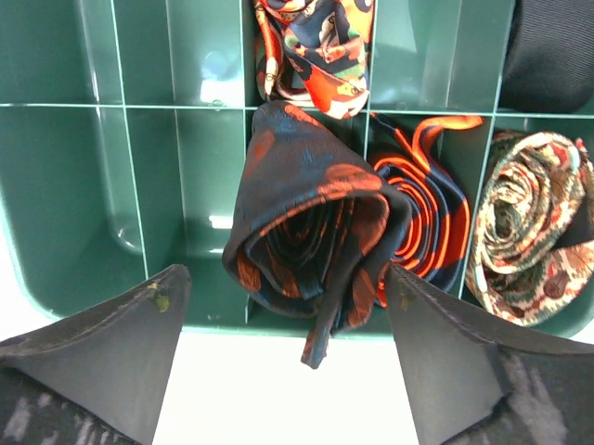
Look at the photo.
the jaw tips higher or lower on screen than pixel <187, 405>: higher
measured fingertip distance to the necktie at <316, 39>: 11 centimeters
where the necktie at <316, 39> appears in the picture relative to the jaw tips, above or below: above
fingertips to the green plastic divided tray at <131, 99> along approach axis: 9 centimeters
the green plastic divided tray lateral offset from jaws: 8 centimeters to the left
